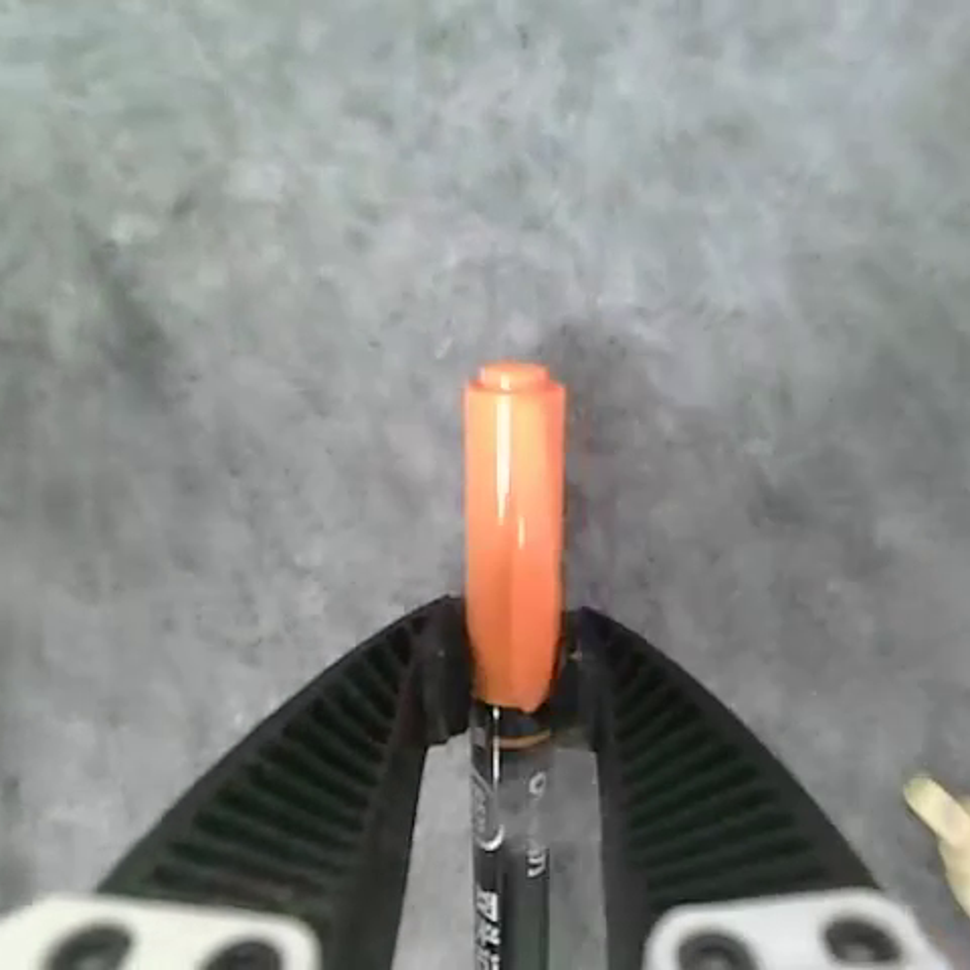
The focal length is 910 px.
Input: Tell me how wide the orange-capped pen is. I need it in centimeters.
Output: 1.2 cm
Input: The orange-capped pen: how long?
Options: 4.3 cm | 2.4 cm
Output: 4.3 cm
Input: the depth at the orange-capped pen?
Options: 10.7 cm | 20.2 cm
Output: 10.7 cm
